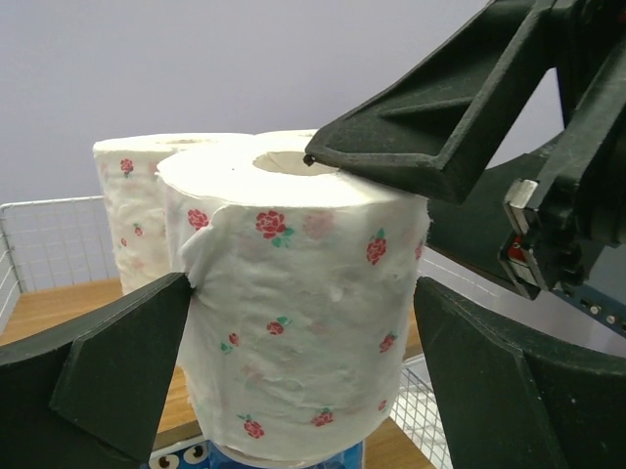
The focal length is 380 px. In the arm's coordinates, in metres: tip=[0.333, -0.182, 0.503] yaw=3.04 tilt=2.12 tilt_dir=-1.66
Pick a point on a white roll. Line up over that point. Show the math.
White roll: at (296, 256)
Going straight down, the gripper lands at: (299, 287)
Offset right in the image ≈ -0.001 m
Offset up in the image ≈ -0.022 m, after correcting for the viewing angle (in raw pixels, the point is above the landing spot)
Image right, in the arm's axes = (cos(yaw), sin(yaw)) = (cos(3.04), sin(3.04)) = (-0.995, 0.101)
Image up, in the arm's axes = (-sin(yaw), cos(yaw)) = (-0.101, -0.995)
Move = offset right · image right + offset up · image up = -0.001 · (-0.995, 0.101) + (-0.022) · (-0.101, -0.995) = (0.003, 0.022) m
Goal = tip + move = (0.333, -0.182) + (0.003, 0.022) = (0.336, -0.160) m
Distance to move = √(0.003² + 0.022²) = 0.022 m
Lined up before moving (within 0.02 m)? 0.022 ≥ 0.02, so no
